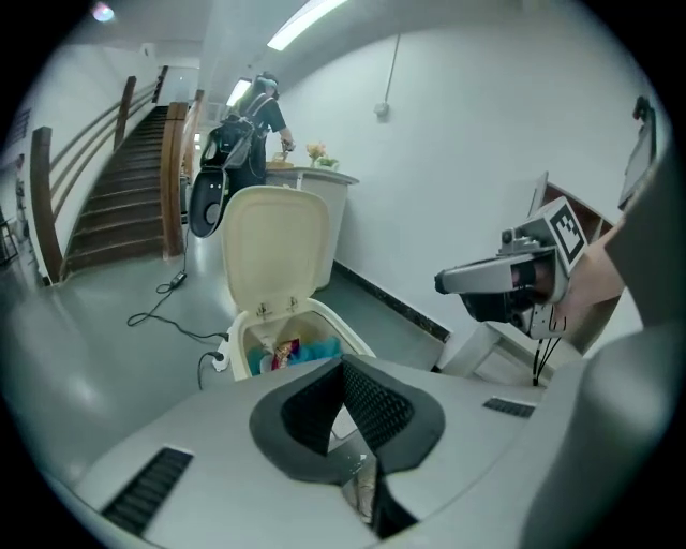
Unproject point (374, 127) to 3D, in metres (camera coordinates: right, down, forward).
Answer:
(0.233, -1.083, 0.939)

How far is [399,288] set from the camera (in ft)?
3.607

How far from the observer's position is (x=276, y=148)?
201.1 cm

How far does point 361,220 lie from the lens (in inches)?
47.63

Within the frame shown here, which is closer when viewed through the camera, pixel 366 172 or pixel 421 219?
pixel 421 219

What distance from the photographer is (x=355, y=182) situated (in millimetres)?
897

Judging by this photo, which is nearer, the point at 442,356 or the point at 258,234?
the point at 258,234

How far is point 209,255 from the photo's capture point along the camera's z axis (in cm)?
123.5

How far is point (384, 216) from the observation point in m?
1.073

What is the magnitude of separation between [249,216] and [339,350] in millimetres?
304

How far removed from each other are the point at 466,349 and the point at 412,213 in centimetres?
85.0

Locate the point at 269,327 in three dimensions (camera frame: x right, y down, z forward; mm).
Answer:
(-161, 118, 327)

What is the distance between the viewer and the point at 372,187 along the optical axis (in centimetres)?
108.3

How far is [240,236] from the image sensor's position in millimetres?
232

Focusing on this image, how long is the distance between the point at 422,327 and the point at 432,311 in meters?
0.139

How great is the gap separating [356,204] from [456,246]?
2.564 ft

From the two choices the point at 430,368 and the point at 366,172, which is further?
the point at 366,172
